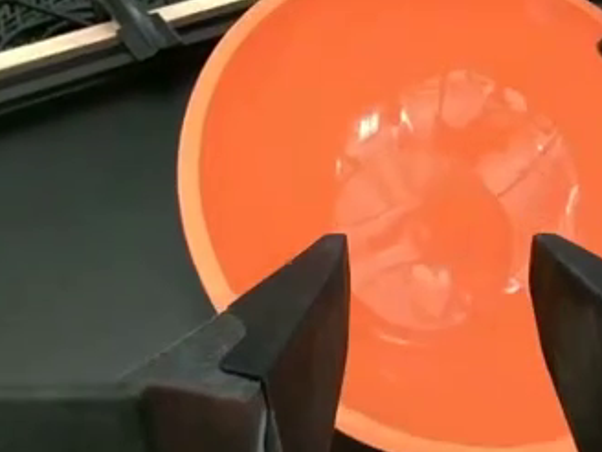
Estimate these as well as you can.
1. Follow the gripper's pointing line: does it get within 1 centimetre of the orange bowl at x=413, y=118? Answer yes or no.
No.
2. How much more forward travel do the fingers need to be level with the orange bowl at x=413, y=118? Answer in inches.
8.3
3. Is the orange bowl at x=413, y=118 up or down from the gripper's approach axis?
down
